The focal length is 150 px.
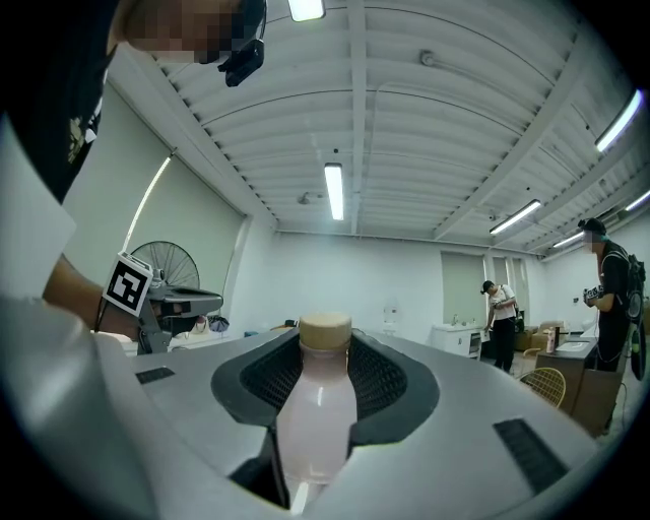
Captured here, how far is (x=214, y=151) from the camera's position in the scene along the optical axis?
5.274 feet

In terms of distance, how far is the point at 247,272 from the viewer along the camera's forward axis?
289.8 cm

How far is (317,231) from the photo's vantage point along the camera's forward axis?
3.638m

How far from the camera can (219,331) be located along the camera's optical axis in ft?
7.150

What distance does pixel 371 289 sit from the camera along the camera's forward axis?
321.4cm

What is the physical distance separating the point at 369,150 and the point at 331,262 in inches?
94.52

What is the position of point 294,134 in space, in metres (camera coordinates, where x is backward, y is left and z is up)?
(-1.503, 0.354, 1.405)

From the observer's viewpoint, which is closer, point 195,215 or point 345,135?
point 345,135

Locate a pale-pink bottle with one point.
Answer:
(318, 416)

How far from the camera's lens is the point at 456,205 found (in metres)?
2.172

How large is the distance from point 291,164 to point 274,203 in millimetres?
1224

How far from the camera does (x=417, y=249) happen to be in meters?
3.319

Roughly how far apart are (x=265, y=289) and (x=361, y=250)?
96.03 inches

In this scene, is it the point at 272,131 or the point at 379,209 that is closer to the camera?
the point at 272,131

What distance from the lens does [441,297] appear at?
2936 millimetres

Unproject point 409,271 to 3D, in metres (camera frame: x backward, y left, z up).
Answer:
(-3.201, -1.908, -0.355)

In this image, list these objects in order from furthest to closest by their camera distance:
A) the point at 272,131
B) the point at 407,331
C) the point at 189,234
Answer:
1. the point at 407,331
2. the point at 189,234
3. the point at 272,131

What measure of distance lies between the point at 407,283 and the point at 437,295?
0.762 m
